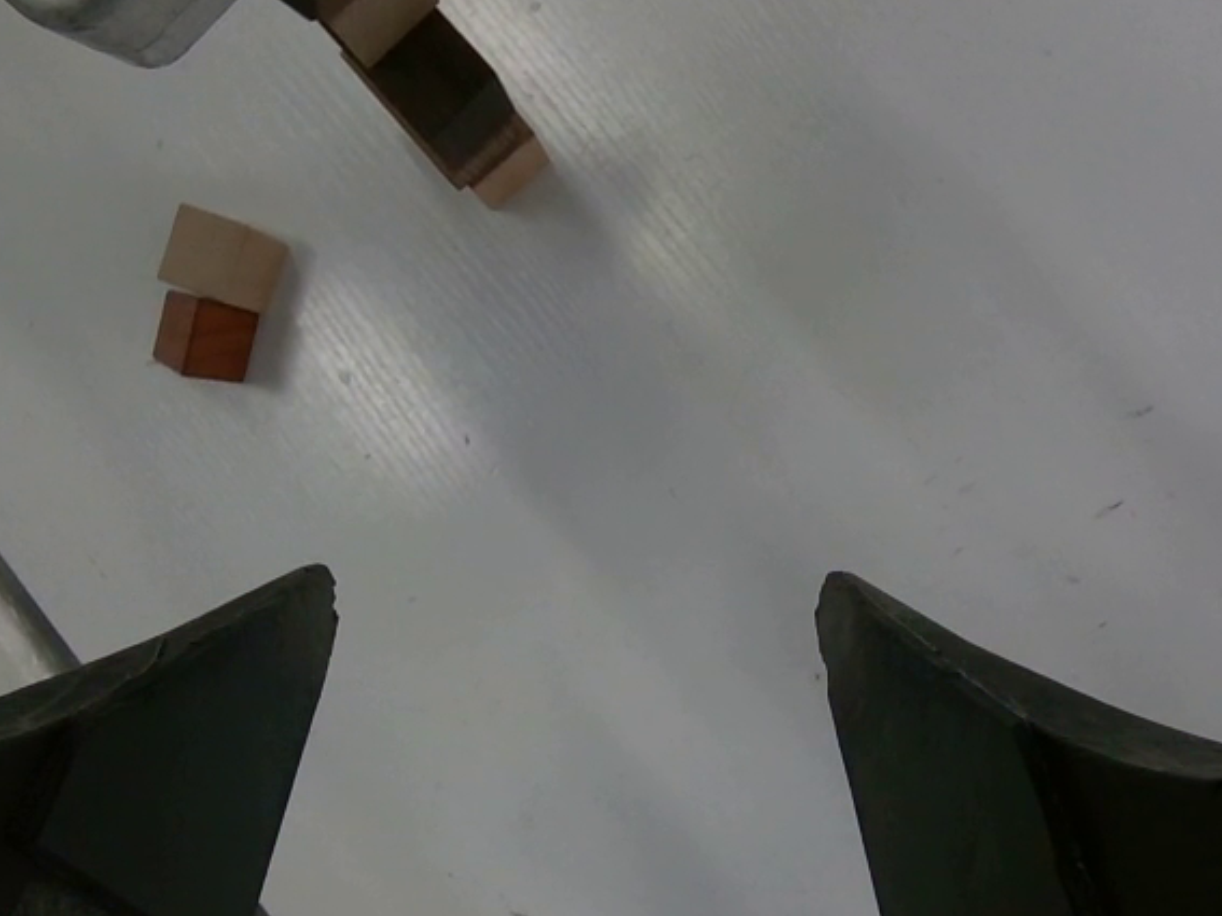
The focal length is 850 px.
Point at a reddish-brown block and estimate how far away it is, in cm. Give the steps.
Pixel: (205, 337)
Endpoints: (196, 376), (213, 300)
Size in pixels = √((213 − 196)² + (376 − 300)²) = 78 px
Actual size ≈ 2.9 cm
Distance = focal length × actual size / size in pixels = 850 × 2.9 / 78 = 31.6 cm
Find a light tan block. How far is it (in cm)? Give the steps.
Pixel: (220, 257)
Endpoints: (210, 298), (237, 222)
Size in pixels = √((237 − 210)² + (298 − 222)²) = 81 px
Actual size ≈ 2.9 cm
Distance = focal length × actual size / size in pixels = 850 × 2.9 / 81 = 30.4 cm
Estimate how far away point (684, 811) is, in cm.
33.2
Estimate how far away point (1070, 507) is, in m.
0.308
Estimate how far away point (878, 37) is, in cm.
30.7
